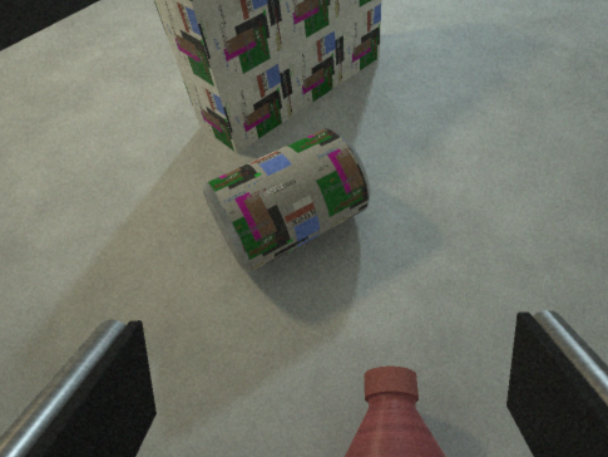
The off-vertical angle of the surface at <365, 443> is 42°.
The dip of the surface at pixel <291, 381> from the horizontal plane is 0°.
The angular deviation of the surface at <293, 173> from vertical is 72°.
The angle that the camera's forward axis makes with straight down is 37°.
